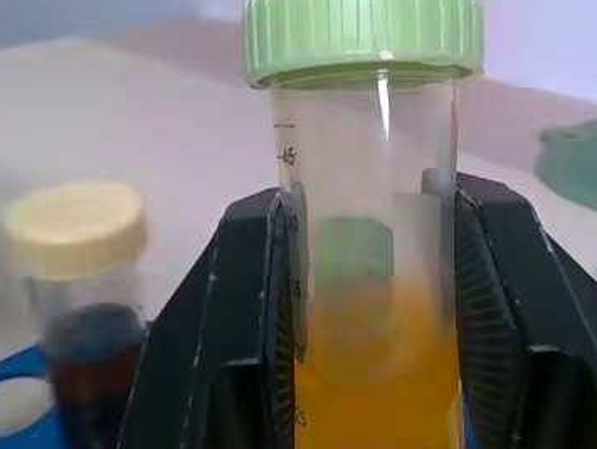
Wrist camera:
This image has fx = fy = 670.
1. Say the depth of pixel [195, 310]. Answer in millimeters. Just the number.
72
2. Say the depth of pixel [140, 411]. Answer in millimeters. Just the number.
66
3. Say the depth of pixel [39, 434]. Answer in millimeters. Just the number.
203
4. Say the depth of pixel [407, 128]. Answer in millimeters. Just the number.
85
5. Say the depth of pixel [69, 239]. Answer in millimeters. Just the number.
156
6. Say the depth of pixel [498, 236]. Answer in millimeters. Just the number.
81
